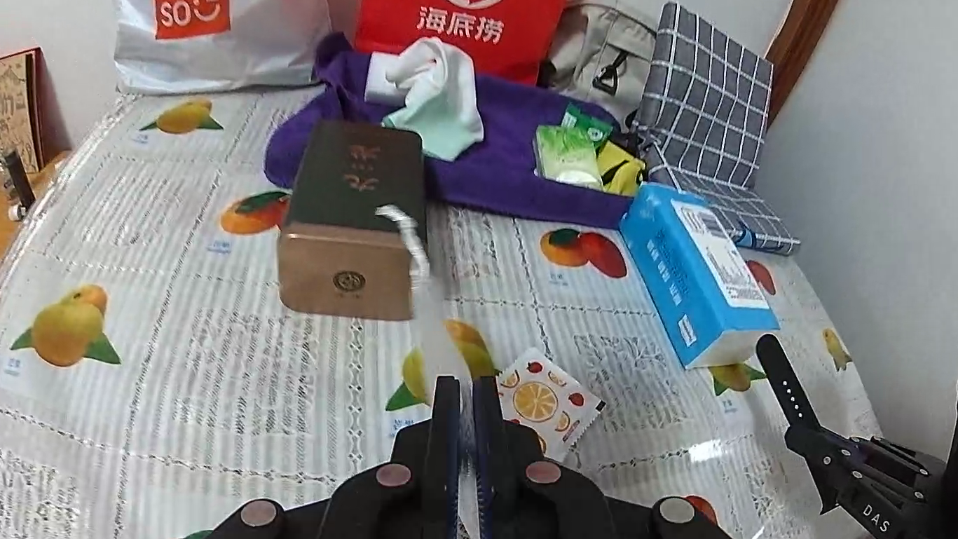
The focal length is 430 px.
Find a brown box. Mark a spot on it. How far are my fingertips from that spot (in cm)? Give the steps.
Where the fingertips would meet: at (462, 391), depth ~ 13.1 cm
Brown box: at (354, 220), depth ~ 21.9 cm
Ahead = object depth - fingertip depth = 21.9 - 13.1 = 8.8 cm
Right of the fingertips ~ -5.6 cm
Down from the fingertips ~ -6.5 cm
Total distance = sqrt(ahead**2 + right**2 + down**2) = sqrt(8.8**2 + (-5.6)**2 + (-6.5)**2) = 12.3 cm
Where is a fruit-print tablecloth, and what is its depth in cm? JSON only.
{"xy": [141, 283], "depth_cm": 22.0}
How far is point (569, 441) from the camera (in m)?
0.235
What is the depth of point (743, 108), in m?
0.498
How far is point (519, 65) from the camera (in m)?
0.470
